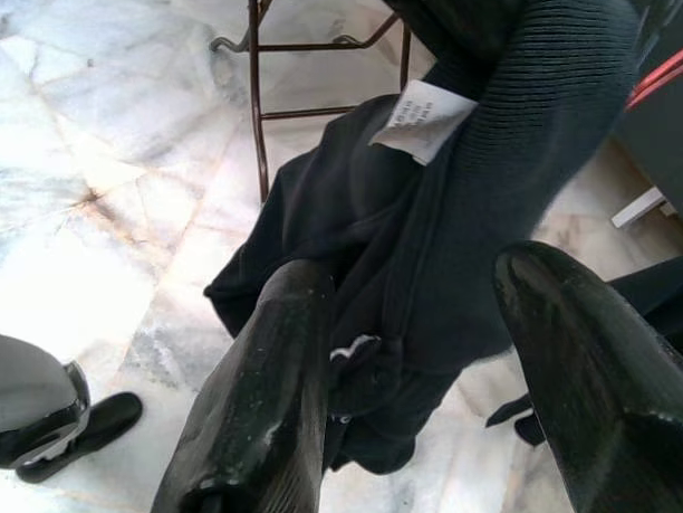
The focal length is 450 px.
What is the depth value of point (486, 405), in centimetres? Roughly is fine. 96 centimeters
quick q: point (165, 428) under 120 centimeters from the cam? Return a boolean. true
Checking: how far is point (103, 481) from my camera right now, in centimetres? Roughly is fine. 74 centimeters
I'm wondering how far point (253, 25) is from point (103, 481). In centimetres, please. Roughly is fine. 91 centimeters
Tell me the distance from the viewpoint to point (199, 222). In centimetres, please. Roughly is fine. 102 centimeters
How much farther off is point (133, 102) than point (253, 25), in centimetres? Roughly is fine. 18 centimeters
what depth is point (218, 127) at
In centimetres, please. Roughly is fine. 117 centimeters
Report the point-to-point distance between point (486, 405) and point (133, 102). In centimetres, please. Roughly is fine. 111 centimeters
